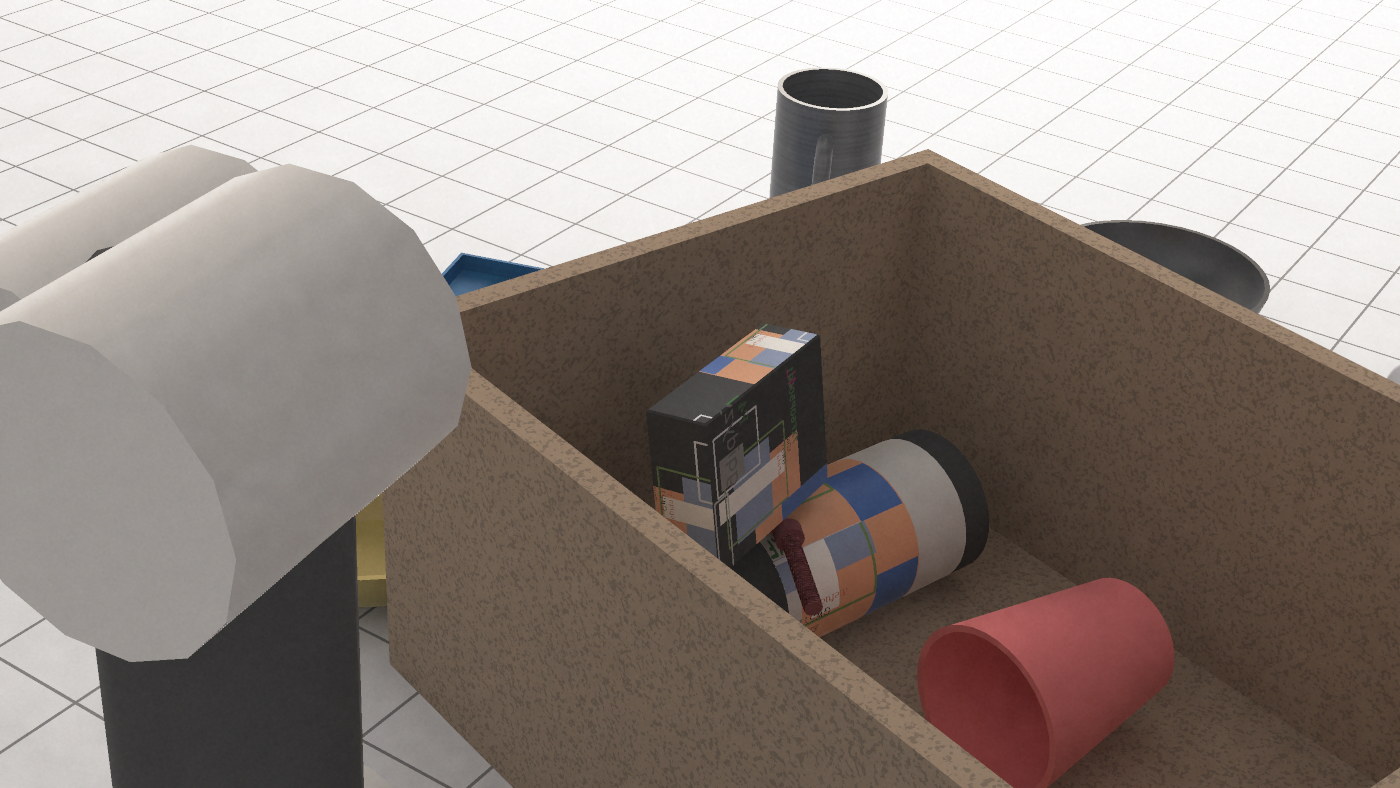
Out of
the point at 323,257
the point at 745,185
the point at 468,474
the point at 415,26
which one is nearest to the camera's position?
the point at 323,257

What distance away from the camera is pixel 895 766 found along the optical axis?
0.566 m

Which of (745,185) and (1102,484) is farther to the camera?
(745,185)

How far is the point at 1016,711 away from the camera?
0.812 meters

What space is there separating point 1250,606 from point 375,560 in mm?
391

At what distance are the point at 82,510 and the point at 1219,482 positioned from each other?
540 millimetres

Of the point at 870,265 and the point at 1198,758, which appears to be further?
the point at 870,265

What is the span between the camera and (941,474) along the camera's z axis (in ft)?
2.846

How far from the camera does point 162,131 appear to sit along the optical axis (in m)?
1.298

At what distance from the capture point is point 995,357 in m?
0.906

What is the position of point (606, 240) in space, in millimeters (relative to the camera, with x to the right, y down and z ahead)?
(-58, -94, 1194)

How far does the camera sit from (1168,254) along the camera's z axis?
3.837ft

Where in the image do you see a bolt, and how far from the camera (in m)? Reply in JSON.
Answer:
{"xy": [798, 564], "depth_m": 0.791}

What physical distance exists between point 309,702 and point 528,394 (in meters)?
0.351

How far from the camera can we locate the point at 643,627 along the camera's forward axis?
0.658 meters

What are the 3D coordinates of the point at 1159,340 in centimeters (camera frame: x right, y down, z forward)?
(19.5, -2.3, 82.3)

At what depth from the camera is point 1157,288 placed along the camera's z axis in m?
0.815

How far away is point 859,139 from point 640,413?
34.0 centimetres
